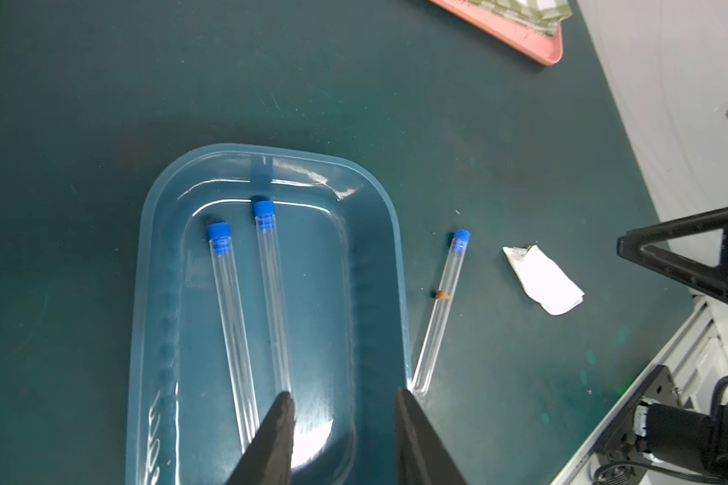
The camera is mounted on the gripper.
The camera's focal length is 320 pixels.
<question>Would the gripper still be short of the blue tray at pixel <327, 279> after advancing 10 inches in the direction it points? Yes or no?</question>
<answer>No</answer>
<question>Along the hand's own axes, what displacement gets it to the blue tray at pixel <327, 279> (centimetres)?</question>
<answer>1.5 centimetres to the left, then 6.6 centimetres down, then 16.2 centimetres forward.</answer>
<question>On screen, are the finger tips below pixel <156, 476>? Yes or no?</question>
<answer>No.</answer>
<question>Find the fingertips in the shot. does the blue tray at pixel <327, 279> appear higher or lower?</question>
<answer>Higher.</answer>
